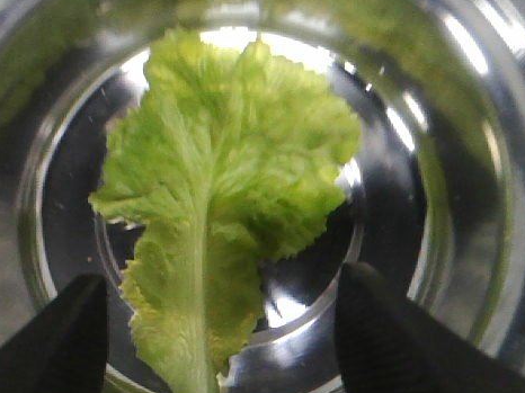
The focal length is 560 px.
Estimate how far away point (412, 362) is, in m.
0.082
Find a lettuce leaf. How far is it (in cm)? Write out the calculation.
Position in the image: (228, 155)
Opposite edges: (130, 326), (284, 59)
Apparent span = sqrt((284 - 130)**2 + (326 - 59)**2) = 308 px
True span ~ 15.1 cm
Distance = focal length * true span / apparent span = 560 * 15.1 / 308 = 27.5 cm
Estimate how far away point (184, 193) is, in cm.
26.4
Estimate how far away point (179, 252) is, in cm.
25.1
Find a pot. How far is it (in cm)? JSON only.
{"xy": [463, 186], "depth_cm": 22.0}
